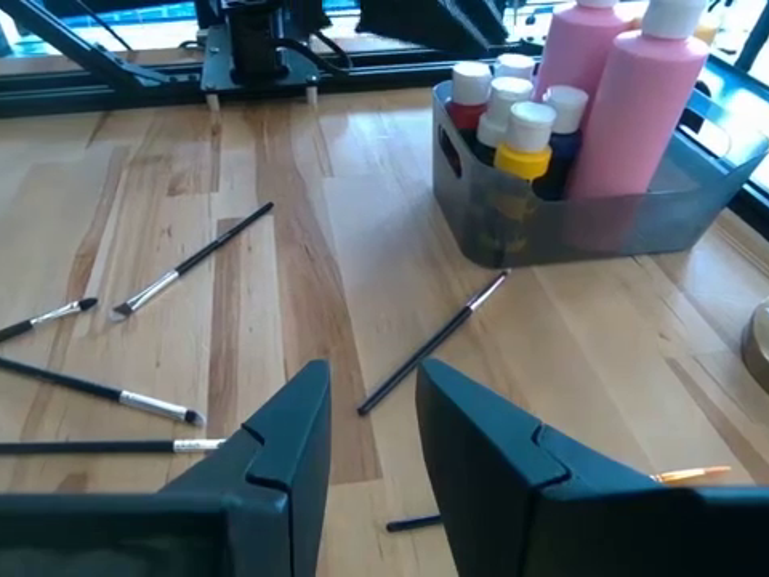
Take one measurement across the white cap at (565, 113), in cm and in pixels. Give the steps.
Actual size: about 3.0 cm
Edges: (565, 85), (565, 133)
Apparent size = 133 - 85 = 48 px
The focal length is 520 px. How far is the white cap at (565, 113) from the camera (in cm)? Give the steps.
Distance = focal length * actual size / apparent size = 520 * 3.0 / 48 = 32.5 cm
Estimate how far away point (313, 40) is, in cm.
59.4
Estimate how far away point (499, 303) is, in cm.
33.9
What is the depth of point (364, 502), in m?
0.246
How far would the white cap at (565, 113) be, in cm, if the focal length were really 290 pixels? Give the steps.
Distance = focal length * actual size / apparent size = 290 * 3.0 / 48 = 18.1 cm
